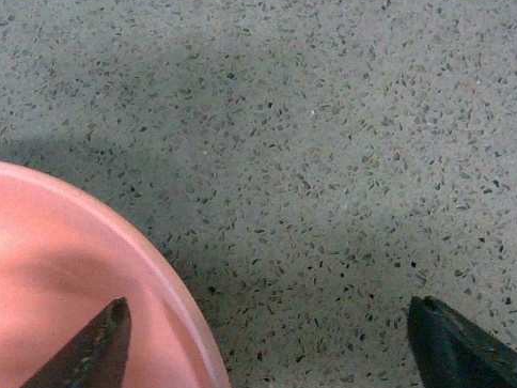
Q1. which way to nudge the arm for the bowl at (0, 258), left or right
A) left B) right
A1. A

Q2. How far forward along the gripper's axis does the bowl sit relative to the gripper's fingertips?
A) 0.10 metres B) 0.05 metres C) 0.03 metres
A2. C

